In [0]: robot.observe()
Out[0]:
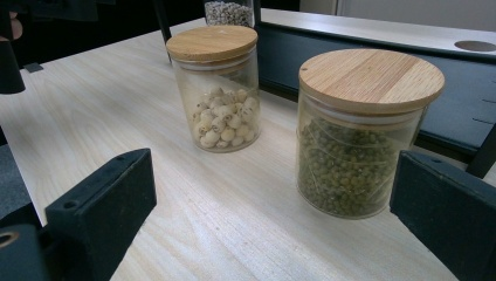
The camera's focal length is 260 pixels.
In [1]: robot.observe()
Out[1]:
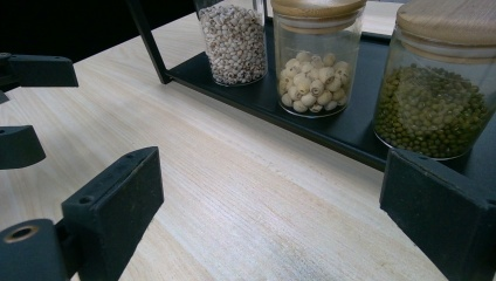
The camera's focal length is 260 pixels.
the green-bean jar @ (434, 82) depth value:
15.5 cm
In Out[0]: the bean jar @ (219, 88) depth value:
18.6 cm
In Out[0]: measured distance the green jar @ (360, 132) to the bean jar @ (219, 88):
10.6 cm
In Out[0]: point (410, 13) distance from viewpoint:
146.7 cm
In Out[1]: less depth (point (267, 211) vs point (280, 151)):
point (267, 211)
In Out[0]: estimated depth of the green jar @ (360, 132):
11.8 cm
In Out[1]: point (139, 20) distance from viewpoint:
27.7 cm
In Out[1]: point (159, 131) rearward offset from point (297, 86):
4.8 cm
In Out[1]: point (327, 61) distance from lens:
20.3 cm
